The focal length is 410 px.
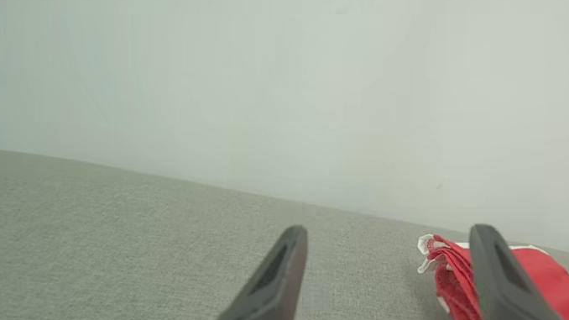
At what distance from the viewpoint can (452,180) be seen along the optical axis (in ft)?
2.01

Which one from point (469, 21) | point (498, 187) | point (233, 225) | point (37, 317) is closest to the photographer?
point (37, 317)

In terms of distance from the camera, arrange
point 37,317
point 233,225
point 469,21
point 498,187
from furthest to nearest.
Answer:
point 498,187, point 469,21, point 233,225, point 37,317

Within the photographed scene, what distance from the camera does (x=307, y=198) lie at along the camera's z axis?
2.135 ft

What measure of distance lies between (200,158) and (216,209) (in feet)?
0.79

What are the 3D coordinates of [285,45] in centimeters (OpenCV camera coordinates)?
(0.6, -15.1, 58.6)

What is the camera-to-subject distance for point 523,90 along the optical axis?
0.56 meters

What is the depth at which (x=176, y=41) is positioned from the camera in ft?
1.98

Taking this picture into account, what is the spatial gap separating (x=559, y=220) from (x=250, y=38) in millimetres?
571

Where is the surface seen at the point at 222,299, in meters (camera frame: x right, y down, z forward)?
(-0.044, 0.099, 0.293)

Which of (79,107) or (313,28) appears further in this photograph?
(79,107)

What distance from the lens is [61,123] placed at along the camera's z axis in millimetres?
659

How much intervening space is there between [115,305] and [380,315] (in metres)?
0.18

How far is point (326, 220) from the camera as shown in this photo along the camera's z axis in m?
0.43

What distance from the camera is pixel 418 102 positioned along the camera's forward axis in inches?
22.99

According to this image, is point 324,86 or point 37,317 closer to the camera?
point 37,317

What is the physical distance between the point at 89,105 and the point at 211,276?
41.9 cm

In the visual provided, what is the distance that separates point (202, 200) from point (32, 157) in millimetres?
197

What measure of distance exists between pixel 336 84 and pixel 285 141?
0.11 m

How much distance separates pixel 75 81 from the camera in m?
0.64

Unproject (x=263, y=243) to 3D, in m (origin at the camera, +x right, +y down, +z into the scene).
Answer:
(-0.019, 0.074, 0.368)

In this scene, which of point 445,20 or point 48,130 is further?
point 48,130

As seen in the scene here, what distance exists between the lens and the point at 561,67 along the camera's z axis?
542mm
